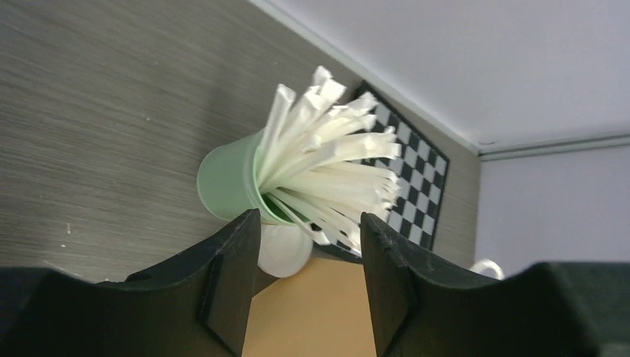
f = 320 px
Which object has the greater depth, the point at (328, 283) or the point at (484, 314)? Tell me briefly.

The point at (328, 283) is further.

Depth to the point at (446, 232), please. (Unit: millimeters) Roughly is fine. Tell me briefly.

Approximately 758 mm.

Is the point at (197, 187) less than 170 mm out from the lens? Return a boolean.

False

